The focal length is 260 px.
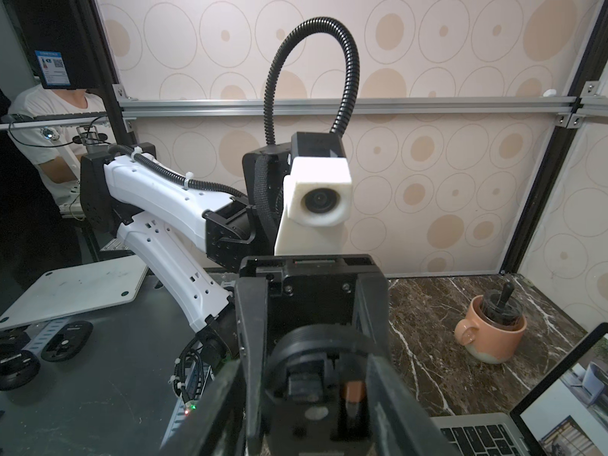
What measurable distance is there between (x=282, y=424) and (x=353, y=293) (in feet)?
0.292

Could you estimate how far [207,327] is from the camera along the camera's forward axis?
391 mm

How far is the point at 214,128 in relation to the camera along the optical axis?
586mm

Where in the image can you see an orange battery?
(351, 391)

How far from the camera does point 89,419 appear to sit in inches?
16.72

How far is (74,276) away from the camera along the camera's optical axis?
0.722m

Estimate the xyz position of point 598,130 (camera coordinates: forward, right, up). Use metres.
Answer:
(0.547, 0.638, 0.198)

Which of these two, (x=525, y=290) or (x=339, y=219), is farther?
(x=525, y=290)

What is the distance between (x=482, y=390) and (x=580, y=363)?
0.160 m

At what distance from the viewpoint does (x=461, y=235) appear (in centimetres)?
73.5

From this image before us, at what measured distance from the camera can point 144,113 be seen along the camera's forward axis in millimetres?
550

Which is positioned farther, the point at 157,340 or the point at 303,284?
the point at 157,340

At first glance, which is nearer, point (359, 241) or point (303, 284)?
point (303, 284)

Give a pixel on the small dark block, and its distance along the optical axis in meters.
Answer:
(303, 385), 0.101 meters

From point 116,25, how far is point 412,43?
23.39 inches

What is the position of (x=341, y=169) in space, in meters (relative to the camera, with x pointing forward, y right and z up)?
(0.132, 0.019, 0.028)

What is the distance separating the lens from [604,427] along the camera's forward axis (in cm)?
30.5

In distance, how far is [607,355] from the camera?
12.34 inches

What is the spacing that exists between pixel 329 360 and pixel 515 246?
86.3cm
